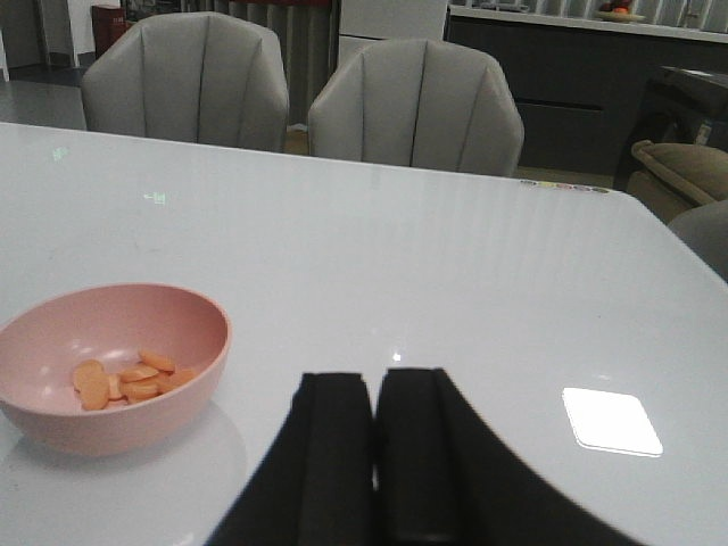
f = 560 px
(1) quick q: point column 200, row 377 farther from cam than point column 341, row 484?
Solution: yes
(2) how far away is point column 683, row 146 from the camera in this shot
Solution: 152.8cm from the camera.
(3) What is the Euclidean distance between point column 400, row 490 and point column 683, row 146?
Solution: Approximately 171.8cm.
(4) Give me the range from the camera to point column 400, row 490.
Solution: Somewhere near 8.4cm.
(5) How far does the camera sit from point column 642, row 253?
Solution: About 67.6cm.
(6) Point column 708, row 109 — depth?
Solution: Looks like 166.7cm.
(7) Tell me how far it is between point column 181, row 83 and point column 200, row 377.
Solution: 122.7cm
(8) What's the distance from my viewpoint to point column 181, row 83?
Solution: 137.4cm from the camera.
